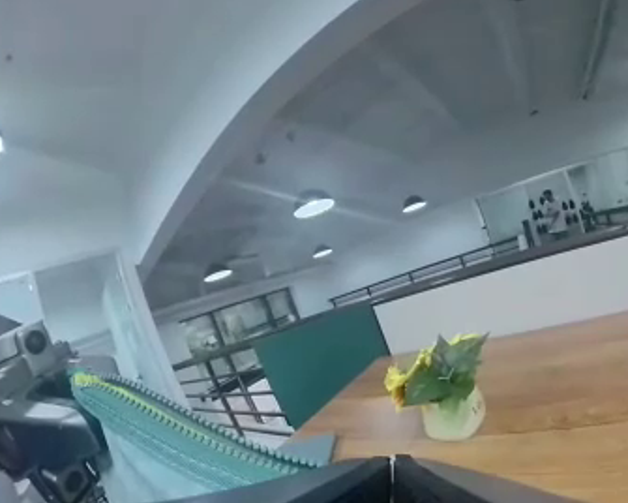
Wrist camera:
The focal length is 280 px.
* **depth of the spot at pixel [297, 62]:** 1.32 m
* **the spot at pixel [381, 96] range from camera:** 3.35 m
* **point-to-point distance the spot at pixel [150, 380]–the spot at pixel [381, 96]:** 4.00 m
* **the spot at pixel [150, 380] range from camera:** 2.59 m
